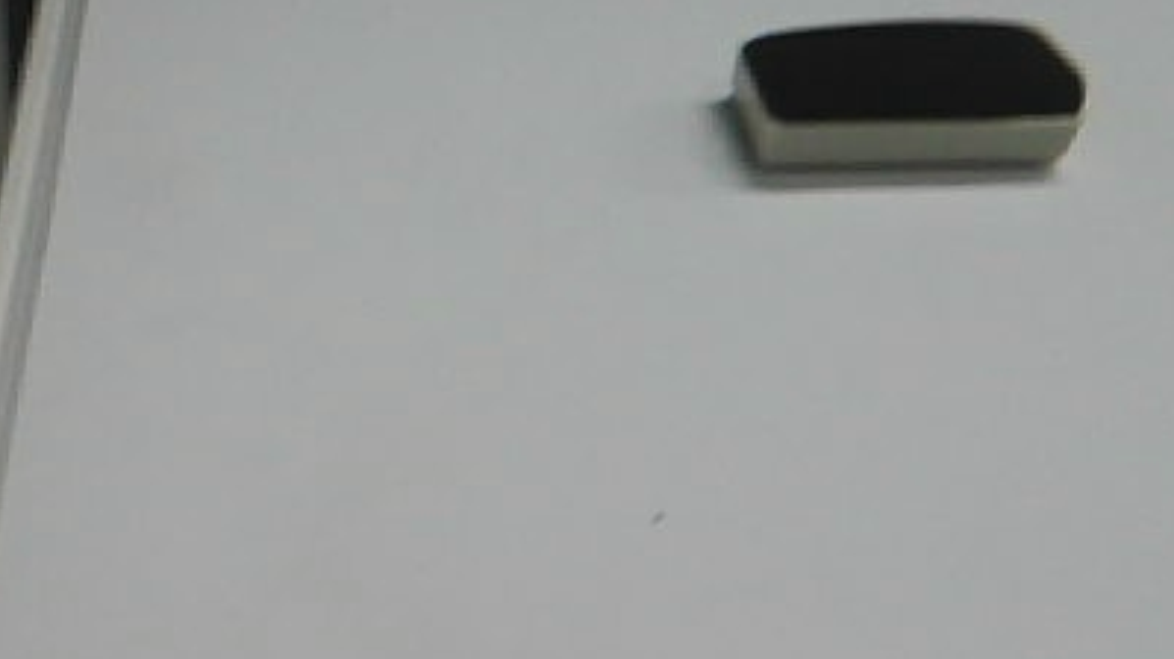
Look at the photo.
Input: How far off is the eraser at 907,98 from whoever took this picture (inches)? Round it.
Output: Maybe 20 inches.
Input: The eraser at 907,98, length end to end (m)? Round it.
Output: Maybe 0.12 metres.
